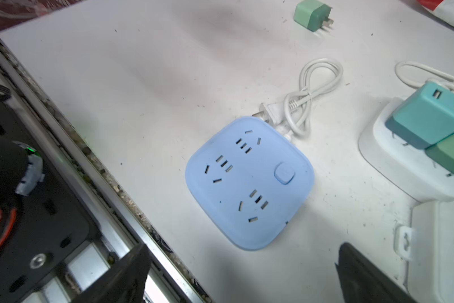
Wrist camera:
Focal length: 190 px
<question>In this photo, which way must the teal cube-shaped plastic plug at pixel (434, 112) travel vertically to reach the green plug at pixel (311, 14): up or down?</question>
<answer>up</answer>
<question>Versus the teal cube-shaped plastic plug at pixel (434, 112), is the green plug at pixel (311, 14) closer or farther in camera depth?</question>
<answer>farther</answer>
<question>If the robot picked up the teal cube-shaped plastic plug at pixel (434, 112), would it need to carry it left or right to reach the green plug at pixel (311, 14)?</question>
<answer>left</answer>
